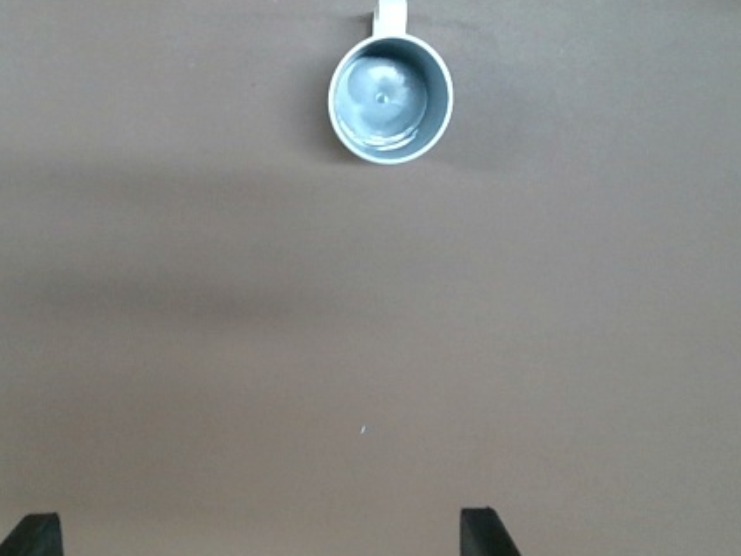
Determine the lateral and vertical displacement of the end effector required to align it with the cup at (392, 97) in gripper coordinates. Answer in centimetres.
The gripper should go 8.0 centimetres to the right and 15.5 centimetres up.
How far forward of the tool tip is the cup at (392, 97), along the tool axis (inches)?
Estimated 15.2 inches.
